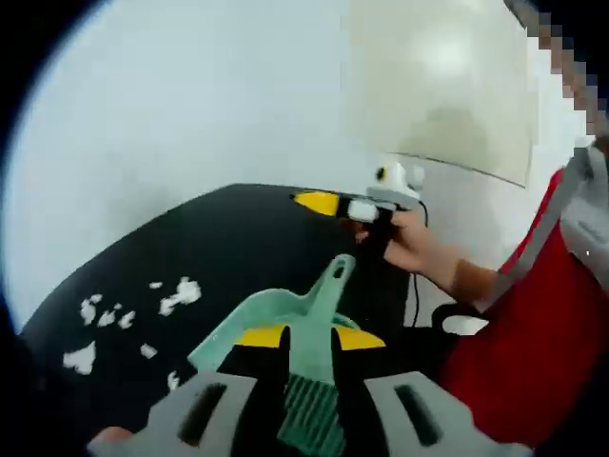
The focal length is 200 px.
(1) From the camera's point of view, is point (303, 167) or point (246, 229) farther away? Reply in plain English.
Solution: Point (303, 167) is further.
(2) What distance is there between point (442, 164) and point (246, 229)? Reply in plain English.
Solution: approx 55.9 cm
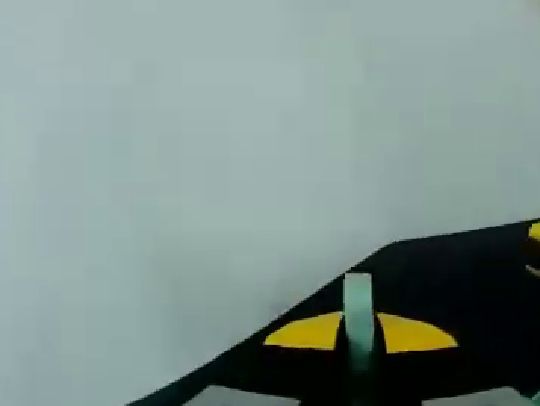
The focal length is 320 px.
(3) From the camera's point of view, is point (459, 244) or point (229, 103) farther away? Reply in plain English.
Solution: Point (229, 103) is further.
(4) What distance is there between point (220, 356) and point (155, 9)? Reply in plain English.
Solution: approx 71.9 cm
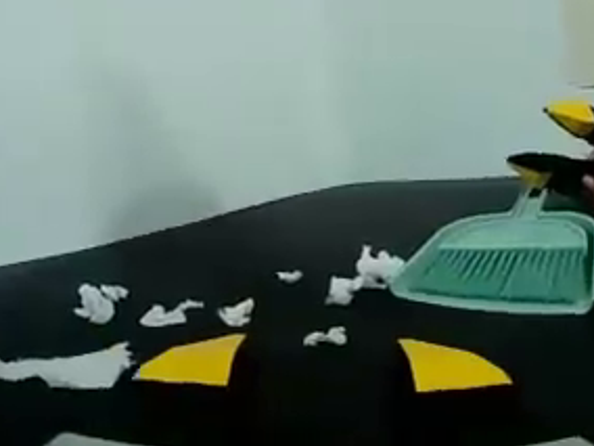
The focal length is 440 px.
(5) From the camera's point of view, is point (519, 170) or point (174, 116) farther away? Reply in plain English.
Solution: Point (174, 116) is further.
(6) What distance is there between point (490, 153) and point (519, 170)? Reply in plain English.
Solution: approx 44.7 cm
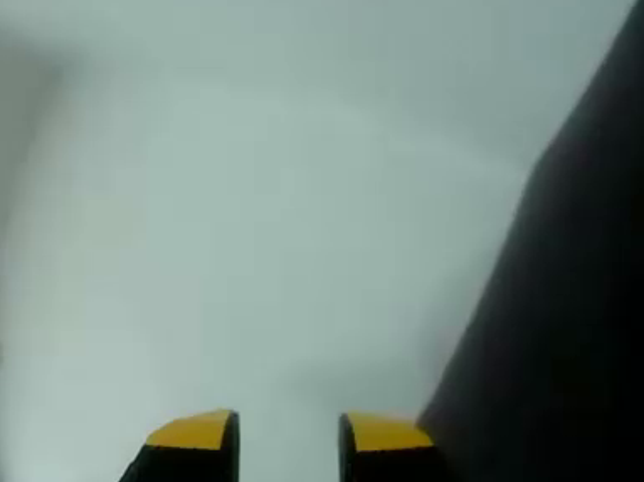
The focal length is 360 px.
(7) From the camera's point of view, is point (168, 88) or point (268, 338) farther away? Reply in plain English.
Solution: Point (168, 88) is further.
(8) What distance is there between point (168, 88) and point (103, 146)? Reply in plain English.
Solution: approx 27.5 cm
